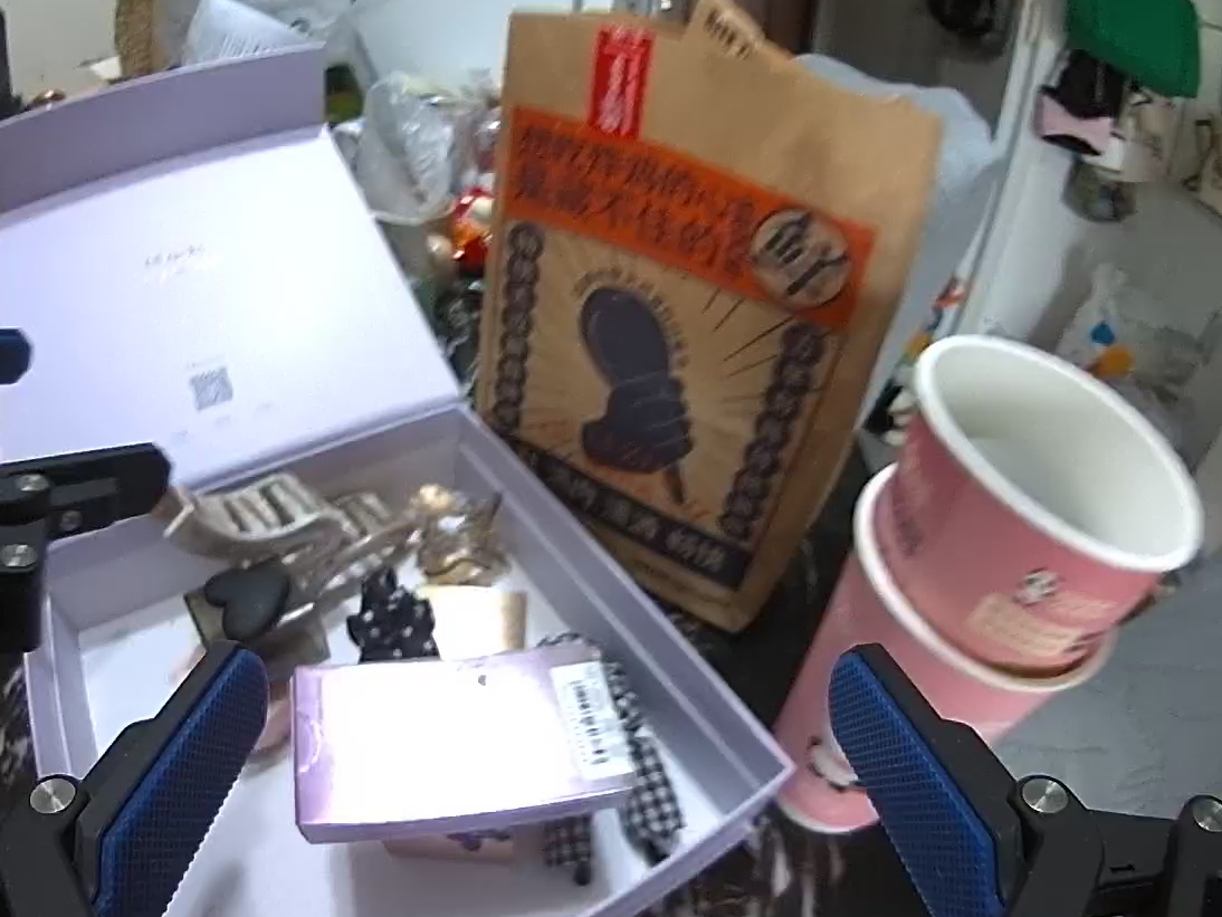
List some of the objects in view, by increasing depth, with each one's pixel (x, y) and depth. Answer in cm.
1. pink paper cup: [1031, 508], 11.3 cm
2. small purple box: [384, 750], 16.7 cm
3. pink paper cup: [823, 794], 20.3 cm
4. checkered fabric scrunchie: [651, 819], 20.9 cm
5. brown paper bag: [703, 255], 22.2 cm
6. metal hair clip: [275, 515], 26.0 cm
7. metal hair clip: [374, 540], 30.3 cm
8. metal hair clip: [457, 544], 30.3 cm

